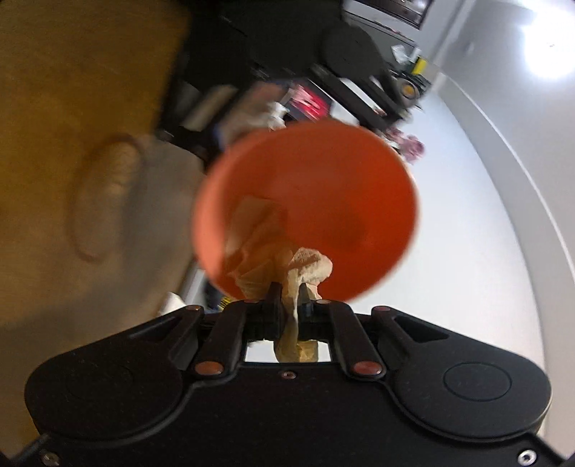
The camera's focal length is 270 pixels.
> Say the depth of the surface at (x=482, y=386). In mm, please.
42 mm or so.
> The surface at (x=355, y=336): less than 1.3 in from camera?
no
